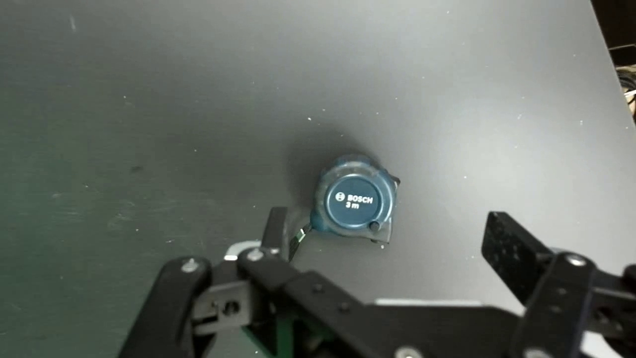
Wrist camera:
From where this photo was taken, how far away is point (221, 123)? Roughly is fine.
Around 0.29 metres.
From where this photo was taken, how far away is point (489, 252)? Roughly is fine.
Around 0.16 metres.
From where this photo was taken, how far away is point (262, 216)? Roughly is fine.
Around 0.31 metres.
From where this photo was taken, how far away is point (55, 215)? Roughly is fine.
Around 0.32 metres.
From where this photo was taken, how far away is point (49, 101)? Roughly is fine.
Around 0.29 metres.
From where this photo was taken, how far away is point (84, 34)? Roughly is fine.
Around 0.28 metres.
